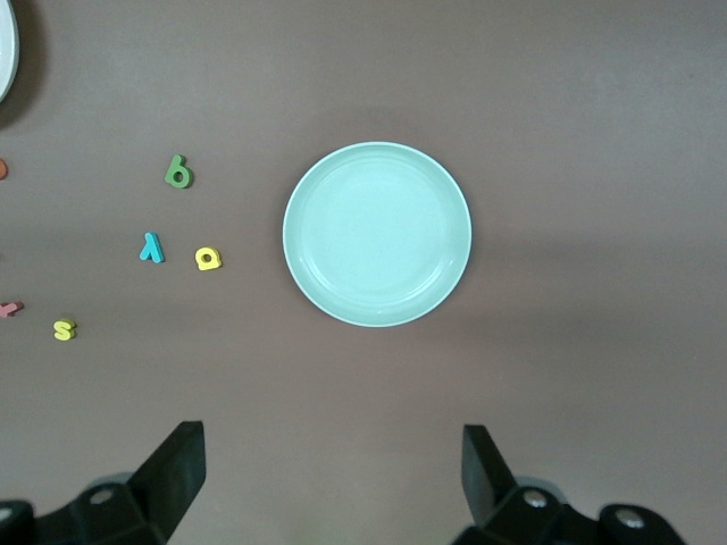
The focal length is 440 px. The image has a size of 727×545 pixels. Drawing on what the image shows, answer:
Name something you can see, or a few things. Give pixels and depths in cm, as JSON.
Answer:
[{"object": "empty green plate", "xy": [376, 233], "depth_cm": 48.4}]

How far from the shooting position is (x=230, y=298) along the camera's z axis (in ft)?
1.679

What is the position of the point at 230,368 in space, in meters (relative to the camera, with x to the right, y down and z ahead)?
(-0.167, 0.115, 0.536)

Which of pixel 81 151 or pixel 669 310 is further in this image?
pixel 669 310

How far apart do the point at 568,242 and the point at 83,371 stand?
1.967 ft

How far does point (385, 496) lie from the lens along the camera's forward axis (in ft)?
1.904

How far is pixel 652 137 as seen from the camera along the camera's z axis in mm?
454

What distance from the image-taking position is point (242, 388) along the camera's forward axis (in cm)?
54.3

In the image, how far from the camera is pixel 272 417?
1.813 feet

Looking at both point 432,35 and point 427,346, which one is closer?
point 432,35

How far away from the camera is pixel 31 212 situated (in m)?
0.490

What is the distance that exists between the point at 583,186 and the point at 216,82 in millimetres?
401

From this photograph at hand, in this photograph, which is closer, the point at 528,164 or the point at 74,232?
the point at 528,164

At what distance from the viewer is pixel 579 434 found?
0.548 m

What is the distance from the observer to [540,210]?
0.477 meters

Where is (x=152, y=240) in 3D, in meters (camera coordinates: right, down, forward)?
(-0.238, -0.038, 0.488)

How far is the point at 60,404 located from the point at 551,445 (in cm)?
62.6

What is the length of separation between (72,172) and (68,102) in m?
0.072
